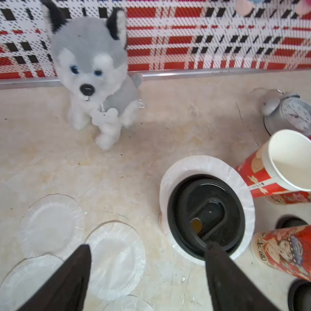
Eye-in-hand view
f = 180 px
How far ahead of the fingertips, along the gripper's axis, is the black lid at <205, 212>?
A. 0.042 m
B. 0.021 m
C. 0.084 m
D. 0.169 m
C
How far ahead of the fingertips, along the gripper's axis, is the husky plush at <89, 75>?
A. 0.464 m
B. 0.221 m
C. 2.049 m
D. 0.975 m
B
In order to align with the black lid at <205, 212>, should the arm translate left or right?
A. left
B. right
B
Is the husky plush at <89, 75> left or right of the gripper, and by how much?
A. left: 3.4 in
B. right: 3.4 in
A
